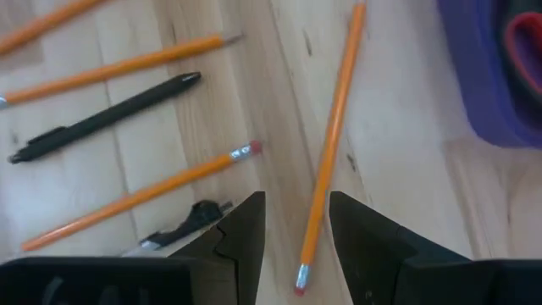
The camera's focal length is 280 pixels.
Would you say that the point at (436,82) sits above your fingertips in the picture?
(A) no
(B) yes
(B)
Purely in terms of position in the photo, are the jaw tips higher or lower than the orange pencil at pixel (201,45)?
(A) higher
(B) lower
(B)
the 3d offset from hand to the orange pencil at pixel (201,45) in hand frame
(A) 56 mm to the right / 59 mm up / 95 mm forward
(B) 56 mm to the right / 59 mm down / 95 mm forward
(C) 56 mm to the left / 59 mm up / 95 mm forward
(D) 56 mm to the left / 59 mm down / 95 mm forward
(C)
